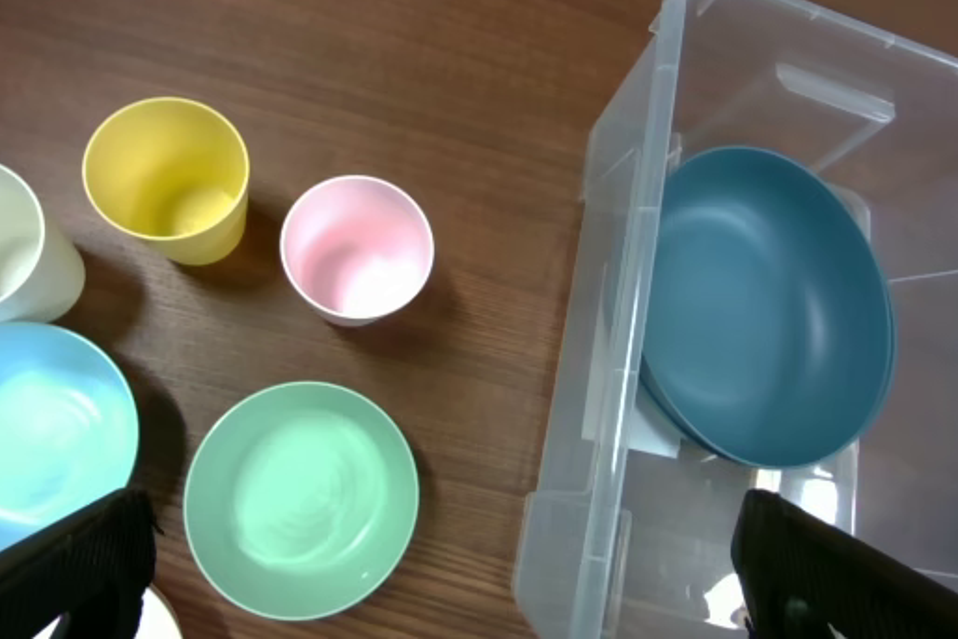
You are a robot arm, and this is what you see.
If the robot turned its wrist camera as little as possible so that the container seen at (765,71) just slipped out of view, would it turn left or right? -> Left.
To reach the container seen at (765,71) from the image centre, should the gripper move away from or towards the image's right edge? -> Towards.
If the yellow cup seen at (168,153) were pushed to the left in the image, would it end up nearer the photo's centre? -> No.
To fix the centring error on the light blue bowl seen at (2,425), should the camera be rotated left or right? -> Left.
